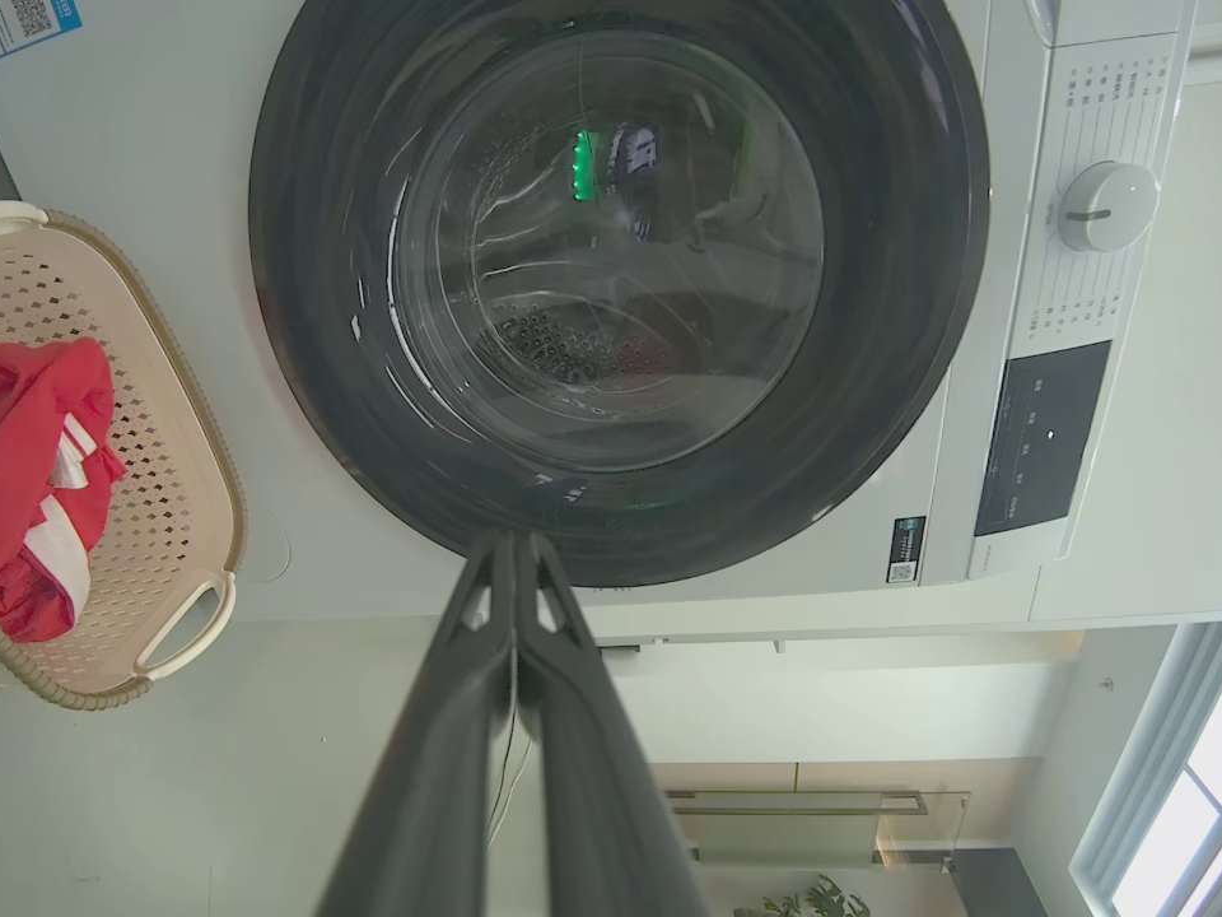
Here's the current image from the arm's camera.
is the dial thinner than 3.3 centimetres across
Answer yes or no.

no

How far does the white washing machine lie from the point of view of this shot, in centimeters? Just the number.

47

Camera-to-basket range, in centimeters? Just the number.

38

